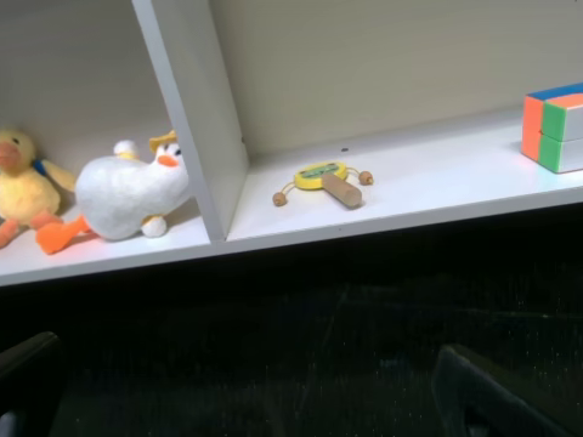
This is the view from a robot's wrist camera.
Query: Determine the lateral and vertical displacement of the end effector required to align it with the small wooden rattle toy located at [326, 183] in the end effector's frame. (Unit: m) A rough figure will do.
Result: Right 0.06 m, down 0.06 m.
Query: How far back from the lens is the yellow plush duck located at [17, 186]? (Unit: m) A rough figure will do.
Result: 0.43 m.
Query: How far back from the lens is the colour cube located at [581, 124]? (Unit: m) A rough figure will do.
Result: 0.28 m.
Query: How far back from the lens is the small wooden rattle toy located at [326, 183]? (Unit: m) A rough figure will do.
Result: 0.35 m.
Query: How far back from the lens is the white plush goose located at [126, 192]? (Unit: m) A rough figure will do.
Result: 0.34 m.
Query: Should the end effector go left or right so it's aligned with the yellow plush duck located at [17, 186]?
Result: Left.
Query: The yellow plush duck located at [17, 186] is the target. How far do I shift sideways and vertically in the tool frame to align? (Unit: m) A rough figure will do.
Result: Left 0.26 m, down 0.10 m.
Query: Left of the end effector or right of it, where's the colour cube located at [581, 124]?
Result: Right.
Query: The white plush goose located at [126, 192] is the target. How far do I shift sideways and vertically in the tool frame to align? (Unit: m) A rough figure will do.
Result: Left 0.11 m, down 0.07 m.
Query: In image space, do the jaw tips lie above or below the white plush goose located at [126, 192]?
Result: Below.
